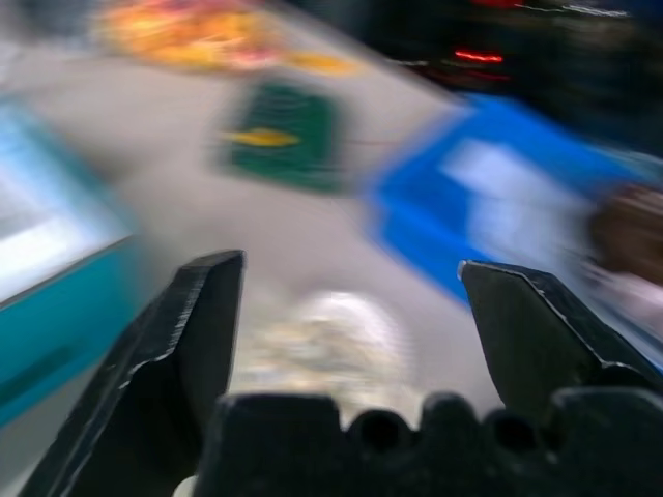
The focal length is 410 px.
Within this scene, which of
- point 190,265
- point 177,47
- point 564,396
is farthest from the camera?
point 177,47

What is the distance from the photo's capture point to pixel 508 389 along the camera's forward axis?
0.081 m

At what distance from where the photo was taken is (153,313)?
0.067 metres

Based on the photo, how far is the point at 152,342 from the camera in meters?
0.061

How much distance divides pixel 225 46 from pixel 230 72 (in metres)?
0.032

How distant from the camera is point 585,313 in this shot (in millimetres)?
68

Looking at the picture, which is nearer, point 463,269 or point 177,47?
point 463,269

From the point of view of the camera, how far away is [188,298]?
0.228 ft

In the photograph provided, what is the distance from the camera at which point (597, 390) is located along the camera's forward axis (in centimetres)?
5.5

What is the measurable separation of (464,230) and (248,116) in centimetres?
23.1

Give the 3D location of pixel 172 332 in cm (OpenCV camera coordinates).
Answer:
(-2.4, 1.3, 6.3)

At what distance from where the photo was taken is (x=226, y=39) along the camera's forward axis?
45.7cm

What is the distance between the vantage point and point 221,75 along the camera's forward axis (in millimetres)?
443

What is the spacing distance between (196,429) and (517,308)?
0.062 meters

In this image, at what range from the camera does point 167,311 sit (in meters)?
0.067

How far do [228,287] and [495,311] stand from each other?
0.189 feet

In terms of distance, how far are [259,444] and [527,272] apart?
0.059 m

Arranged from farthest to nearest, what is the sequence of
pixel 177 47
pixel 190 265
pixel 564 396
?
pixel 177 47 > pixel 190 265 > pixel 564 396

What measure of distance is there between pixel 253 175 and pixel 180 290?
28.4cm

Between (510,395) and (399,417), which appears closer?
(399,417)

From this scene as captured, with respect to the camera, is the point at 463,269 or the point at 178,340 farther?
the point at 463,269

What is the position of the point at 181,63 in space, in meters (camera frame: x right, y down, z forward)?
(-0.147, -0.189, 0.413)

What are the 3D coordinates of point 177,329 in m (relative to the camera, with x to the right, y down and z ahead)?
(-0.023, 0.013, 0.063)
